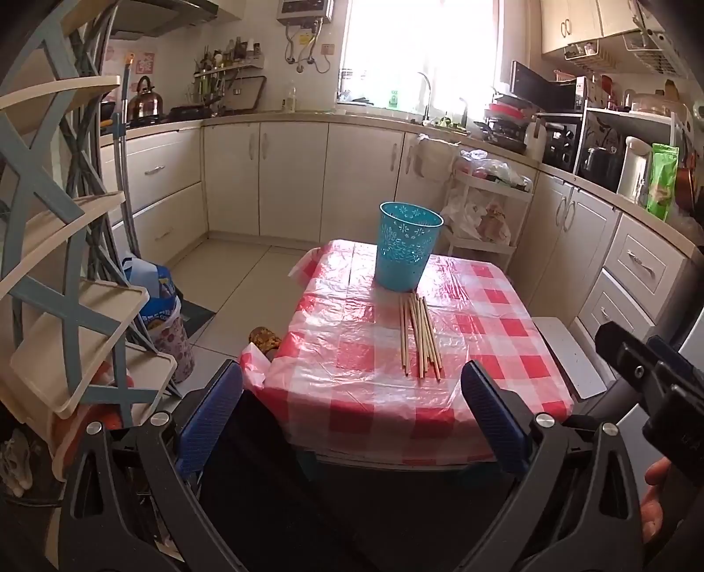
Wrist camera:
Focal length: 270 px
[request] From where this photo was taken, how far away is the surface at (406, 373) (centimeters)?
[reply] 37.7
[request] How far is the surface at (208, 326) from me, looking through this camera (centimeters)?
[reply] 97.7
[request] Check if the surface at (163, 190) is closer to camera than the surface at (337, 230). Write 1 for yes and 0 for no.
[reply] 1
